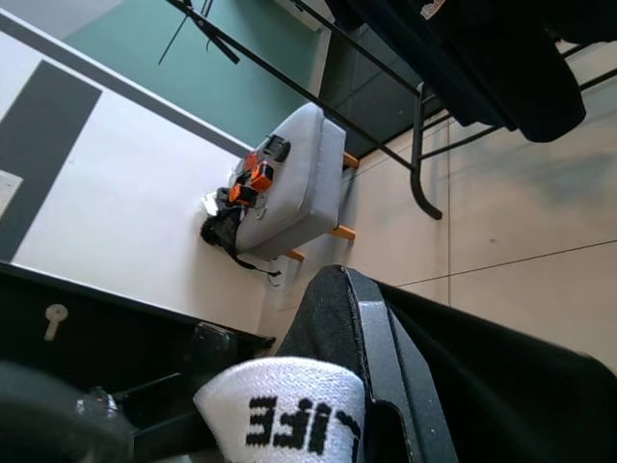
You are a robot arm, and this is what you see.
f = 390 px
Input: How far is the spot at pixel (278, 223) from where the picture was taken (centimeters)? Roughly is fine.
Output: 132 cm.
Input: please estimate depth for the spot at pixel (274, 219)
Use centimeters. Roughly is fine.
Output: 132 cm.
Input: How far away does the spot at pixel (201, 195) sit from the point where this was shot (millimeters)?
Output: 1631 mm.
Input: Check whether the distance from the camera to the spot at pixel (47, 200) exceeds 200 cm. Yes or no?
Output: No.
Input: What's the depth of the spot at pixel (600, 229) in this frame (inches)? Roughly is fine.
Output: 32 in.
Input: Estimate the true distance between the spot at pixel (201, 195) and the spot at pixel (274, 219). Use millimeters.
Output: 472 mm.
